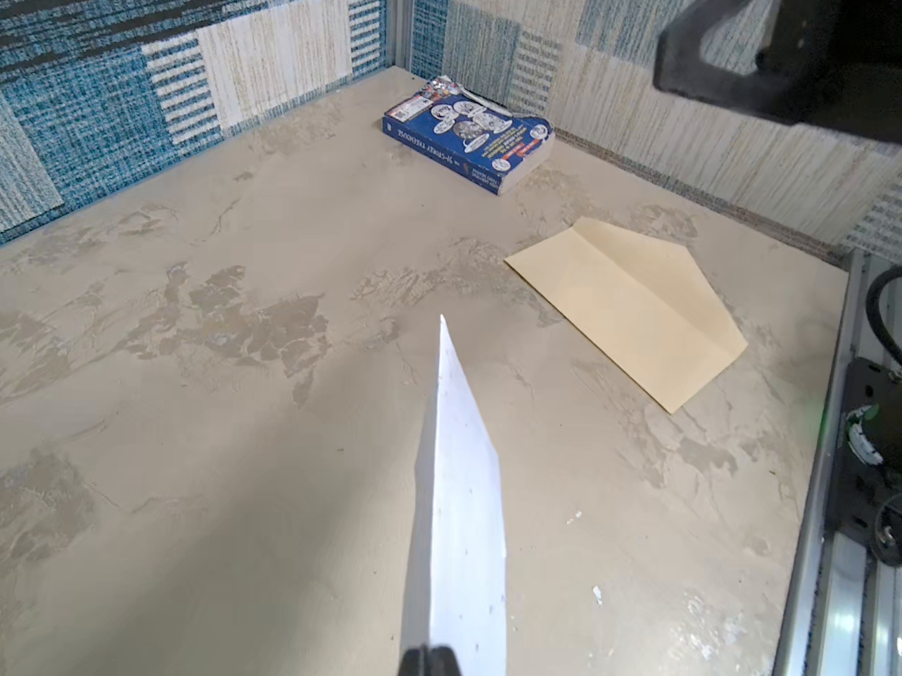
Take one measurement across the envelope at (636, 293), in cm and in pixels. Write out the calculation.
Actual span: about 21.7 cm
Opposite edges: (568, 229), (720, 371)
Span in the image = sqrt((720 - 568)^2 + (371 - 229)^2) = 208 px
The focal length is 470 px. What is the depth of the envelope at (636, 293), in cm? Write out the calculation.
Depth = focal length * actual span / span in the image = 470 * 21.7 / 208 = 49.0 cm
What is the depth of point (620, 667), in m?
0.294
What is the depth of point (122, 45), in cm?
50.0
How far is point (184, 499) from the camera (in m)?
0.331
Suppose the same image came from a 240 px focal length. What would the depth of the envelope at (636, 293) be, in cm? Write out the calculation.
Depth = focal length * actual span / span in the image = 240 * 21.7 / 208 = 25.0 cm
